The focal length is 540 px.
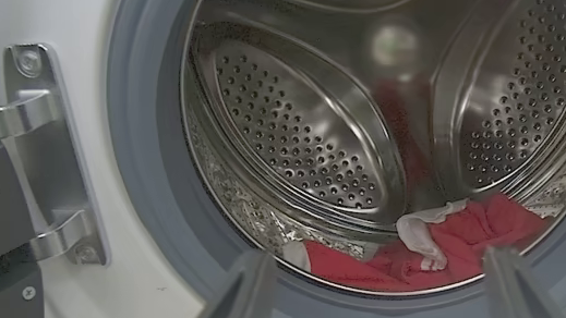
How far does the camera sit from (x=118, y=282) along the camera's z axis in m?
0.395

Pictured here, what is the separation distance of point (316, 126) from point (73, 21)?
1.465ft

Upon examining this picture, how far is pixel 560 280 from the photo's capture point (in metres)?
0.329

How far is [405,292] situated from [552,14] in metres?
0.418

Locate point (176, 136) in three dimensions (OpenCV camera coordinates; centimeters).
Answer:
(-7.0, -1.3, 38.4)

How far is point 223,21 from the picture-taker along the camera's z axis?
72.1cm

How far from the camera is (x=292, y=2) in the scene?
0.691m

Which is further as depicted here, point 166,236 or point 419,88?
point 419,88

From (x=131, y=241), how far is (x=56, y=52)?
0.124 meters

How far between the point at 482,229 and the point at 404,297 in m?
0.147

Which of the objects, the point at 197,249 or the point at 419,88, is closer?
the point at 197,249

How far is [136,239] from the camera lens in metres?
0.381

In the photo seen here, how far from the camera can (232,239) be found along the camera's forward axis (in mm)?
435

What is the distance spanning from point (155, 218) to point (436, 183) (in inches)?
18.50

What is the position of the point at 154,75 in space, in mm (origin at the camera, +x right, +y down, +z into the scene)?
(-72, -46, 338)

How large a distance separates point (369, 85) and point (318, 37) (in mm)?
86

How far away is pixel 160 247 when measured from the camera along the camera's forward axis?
14.86 inches

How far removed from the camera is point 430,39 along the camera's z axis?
67.7 cm

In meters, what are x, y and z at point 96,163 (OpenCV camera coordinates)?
(-0.115, 0.005, 0.367)

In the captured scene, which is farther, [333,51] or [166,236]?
[333,51]

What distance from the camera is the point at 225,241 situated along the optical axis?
415 mm
